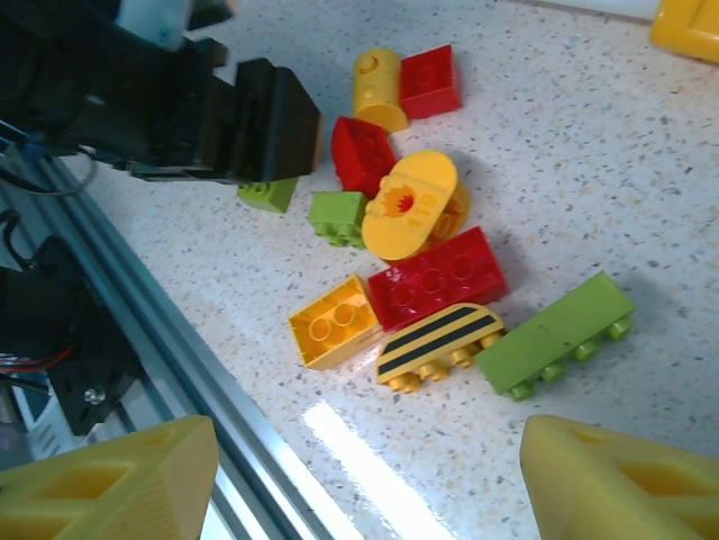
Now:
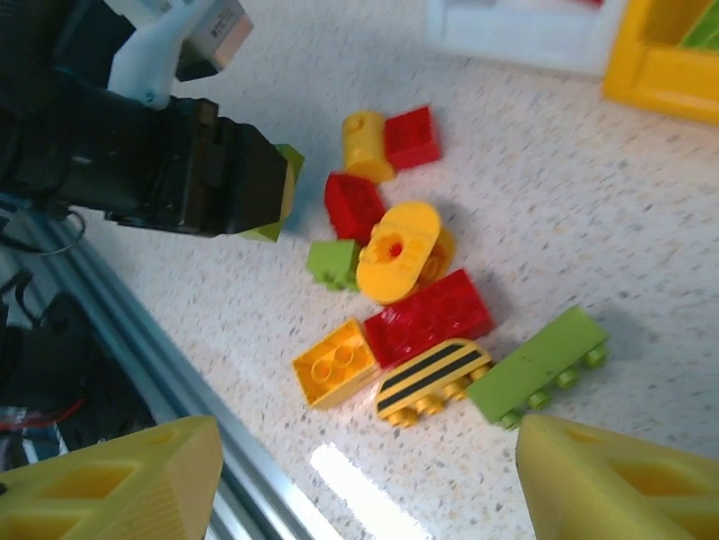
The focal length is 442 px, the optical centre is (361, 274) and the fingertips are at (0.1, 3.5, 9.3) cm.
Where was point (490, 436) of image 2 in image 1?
[495, 406]
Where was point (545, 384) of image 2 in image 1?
[561, 355]
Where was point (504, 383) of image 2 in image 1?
[517, 352]
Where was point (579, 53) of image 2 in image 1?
out of view
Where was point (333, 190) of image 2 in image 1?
[340, 137]
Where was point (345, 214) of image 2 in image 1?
[352, 163]
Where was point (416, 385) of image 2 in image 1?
[420, 349]
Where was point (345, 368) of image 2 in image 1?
[345, 328]
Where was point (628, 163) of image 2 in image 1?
[670, 119]
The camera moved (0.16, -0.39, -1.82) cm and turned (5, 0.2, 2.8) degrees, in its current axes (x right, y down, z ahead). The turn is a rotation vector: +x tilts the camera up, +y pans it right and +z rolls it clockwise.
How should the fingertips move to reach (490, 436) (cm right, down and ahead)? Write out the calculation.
Same point in image 1: (495, 406)
Lens distortion: small
With the camera's turn undone = (495, 406) rotated by (-5, -0.2, -2.8) degrees = (505, 442)
Parallax in x = 505 - 490 = 15 px
Pixels from centre = 505 - 361 = 144 px
Depth = (focal length * move right - pixels from centre * move ahead) / parallax = (442 * 0.16 - 144 * (-1.82)) / 15 = (70.72 - (-262.08)) / 15 = 332.8 / 15 = 22.2 cm
Right of the camera = (x - centre x) * depth / focal length = (490 - 361) * 22.2 / 442 = 6.5 cm
Down from the camera = (y - centre y) * depth / focal length = (436 - 274) * 22.2 / 442 = 8.1 cm
Offset = (right, down, depth) - fingertips = (6.5, 8.1, 22.2) - (0.1, 3.5, 9.3) = (6.4, 4.6, 12.9) cm
Between the fingers? no
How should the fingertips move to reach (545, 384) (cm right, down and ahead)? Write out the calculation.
Same point in image 1: (561, 355)
Lens distortion: small
With the camera's turn undone = (561, 355) rotated by (-5, -0.2, -2.8) degrees = (568, 385)
Parallax in x = 568 - 545 = 23 px
Pixels from centre = 568 - 361 = 207 px
Depth = (focal length * move right - pixels from centre * move ahead) / parallax = (442 * 0.16 - 207 * (-1.82)) / 23 = (70.72 - (-376.74)) / 23 = 447.46 / 23 = 19.5 cm
Right of the camera = (x - centre x) * depth / focal length = (545 - 361) * 19.5 / 442 = 8.1 cm
Down from the camera = (y - centre y) * depth / focal length = (384 - 274) * 19.5 / 442 = 4.9 cm
Offset = (right, down, depth) - fingertips = (8.1, 4.9, 19.5) - (0.1, 3.5, 9.3) = (8.0, 1.4, 10.2) cm
Between the fingers? no
